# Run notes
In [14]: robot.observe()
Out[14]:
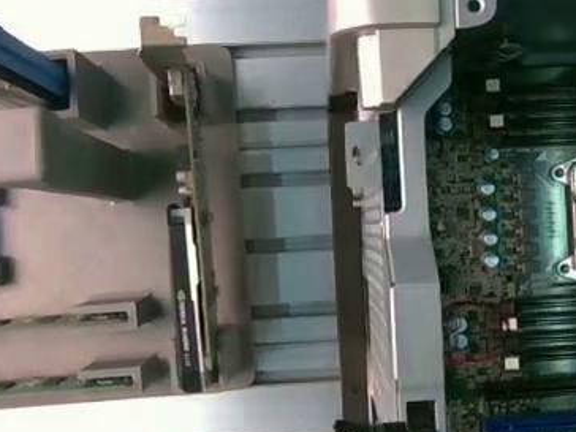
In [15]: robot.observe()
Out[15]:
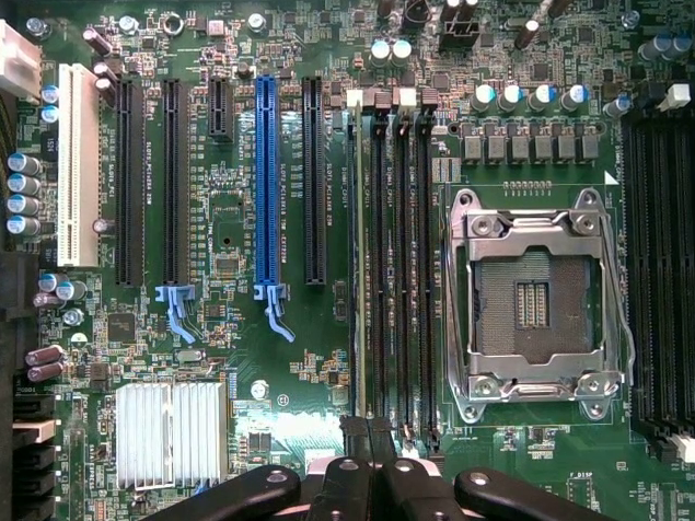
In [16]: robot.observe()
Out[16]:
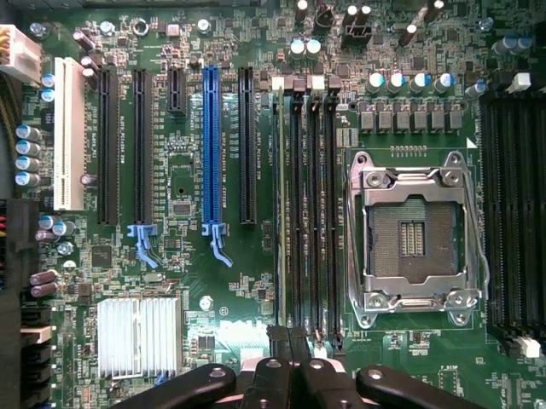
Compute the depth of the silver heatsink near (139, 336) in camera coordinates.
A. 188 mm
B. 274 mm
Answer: A
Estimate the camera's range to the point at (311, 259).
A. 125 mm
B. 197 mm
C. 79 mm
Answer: B
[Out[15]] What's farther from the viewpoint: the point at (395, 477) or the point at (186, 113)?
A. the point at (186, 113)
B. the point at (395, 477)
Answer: A
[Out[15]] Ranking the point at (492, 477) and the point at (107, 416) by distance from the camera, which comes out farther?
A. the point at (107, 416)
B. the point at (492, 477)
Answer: A
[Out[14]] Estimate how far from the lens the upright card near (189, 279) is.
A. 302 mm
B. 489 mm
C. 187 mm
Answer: A
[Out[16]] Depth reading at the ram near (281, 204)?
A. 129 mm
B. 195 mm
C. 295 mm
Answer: B
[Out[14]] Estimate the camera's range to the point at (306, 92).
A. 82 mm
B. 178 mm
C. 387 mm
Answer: C
